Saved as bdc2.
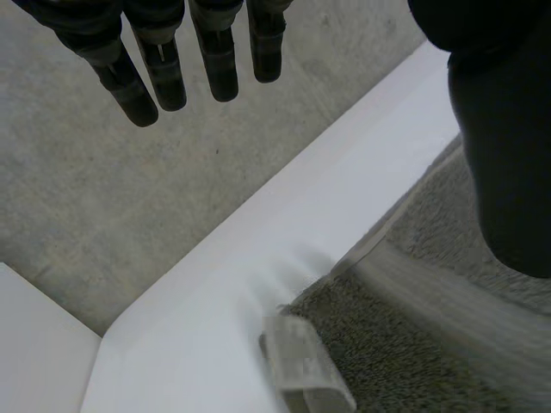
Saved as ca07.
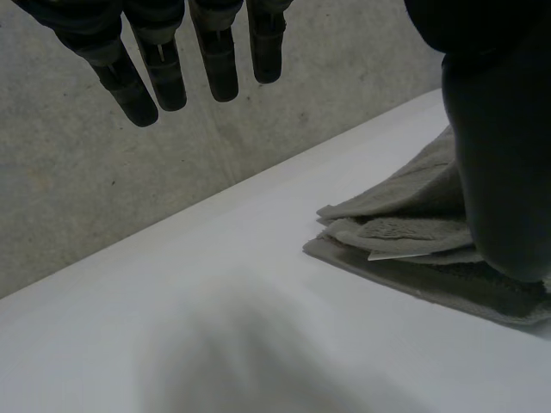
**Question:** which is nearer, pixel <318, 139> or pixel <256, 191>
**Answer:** Pixel <256, 191>.

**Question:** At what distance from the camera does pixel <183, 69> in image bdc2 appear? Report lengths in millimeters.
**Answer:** 545 millimeters.

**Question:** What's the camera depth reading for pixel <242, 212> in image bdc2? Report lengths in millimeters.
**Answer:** 578 millimeters.

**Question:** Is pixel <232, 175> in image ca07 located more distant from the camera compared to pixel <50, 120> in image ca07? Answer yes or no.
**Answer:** Yes.

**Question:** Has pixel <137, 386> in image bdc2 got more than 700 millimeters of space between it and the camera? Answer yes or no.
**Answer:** No.

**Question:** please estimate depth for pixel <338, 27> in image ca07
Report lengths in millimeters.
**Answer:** 780 millimeters.

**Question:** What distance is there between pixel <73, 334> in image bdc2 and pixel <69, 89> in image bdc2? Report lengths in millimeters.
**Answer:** 367 millimeters.

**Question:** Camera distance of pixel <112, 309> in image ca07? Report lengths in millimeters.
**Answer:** 358 millimeters.

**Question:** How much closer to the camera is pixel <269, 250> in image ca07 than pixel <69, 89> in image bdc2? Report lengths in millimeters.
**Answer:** 141 millimeters.

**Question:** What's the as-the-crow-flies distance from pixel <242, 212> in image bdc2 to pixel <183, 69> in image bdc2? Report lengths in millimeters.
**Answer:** 252 millimeters.

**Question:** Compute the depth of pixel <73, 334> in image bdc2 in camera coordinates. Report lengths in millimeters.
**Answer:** 505 millimeters.

